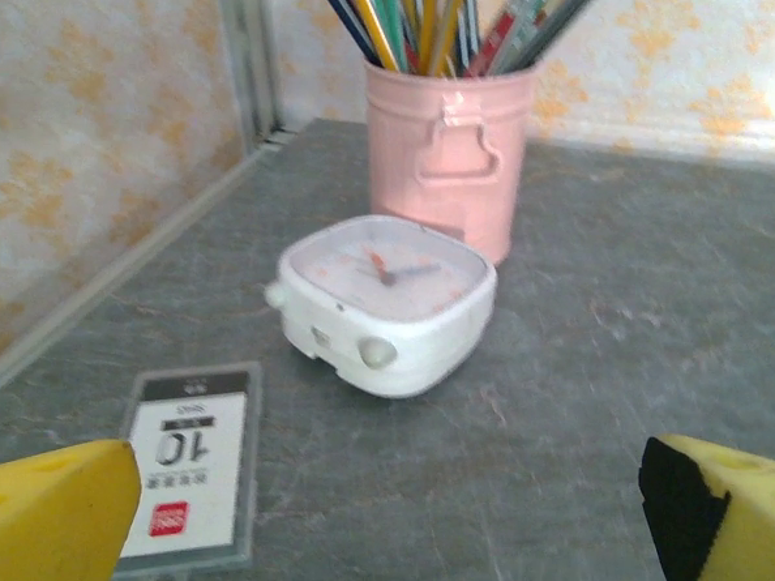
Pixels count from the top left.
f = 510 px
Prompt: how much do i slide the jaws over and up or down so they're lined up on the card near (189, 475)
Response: 75 mm to the left and 84 mm down, then it's aligned.

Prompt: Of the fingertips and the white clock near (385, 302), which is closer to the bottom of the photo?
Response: The fingertips are nearer the bottom of the photo than the white clock near (385, 302).

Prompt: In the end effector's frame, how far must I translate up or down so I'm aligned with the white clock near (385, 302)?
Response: The up/down move of the end effector in its own frame that lines it up with the white clock near (385, 302) is 35 mm down.

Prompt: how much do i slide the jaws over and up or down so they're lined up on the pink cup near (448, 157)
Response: 31 mm to the right and 13 mm up, then it's aligned.

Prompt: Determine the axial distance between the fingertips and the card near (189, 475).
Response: Roughly 73 mm.

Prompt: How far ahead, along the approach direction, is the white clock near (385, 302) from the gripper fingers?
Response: Around 125 mm forward.

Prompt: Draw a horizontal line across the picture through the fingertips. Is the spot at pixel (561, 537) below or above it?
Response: In the picture, the spot at pixel (561, 537) is below the fingertips.

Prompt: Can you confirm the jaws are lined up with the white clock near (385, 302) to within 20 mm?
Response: No

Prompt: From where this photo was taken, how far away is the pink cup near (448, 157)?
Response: Close to 259 mm.

